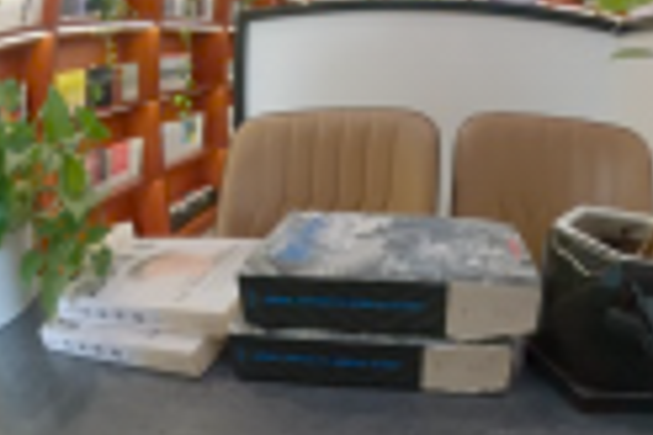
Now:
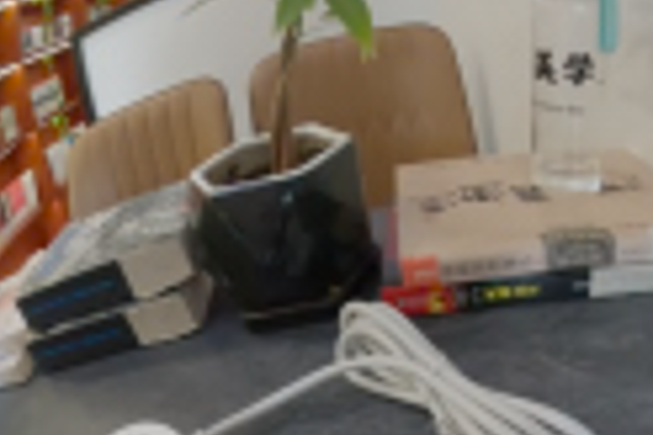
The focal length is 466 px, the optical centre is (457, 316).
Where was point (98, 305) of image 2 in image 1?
[381, 325]
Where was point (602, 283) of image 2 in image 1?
out of view
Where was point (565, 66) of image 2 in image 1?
out of view
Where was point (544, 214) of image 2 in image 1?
out of view
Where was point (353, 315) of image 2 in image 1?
out of view
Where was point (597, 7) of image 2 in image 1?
out of view
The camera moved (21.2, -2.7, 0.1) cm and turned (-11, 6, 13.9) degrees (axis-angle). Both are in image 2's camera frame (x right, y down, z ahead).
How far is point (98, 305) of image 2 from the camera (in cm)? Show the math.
In image 1: (381, 325)
Lens distortion: too large to triangulate
Depth ≈ 29.3 cm
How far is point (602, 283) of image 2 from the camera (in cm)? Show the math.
In image 1: out of view, so can't triangulate
Depth ≈ 32.3 cm
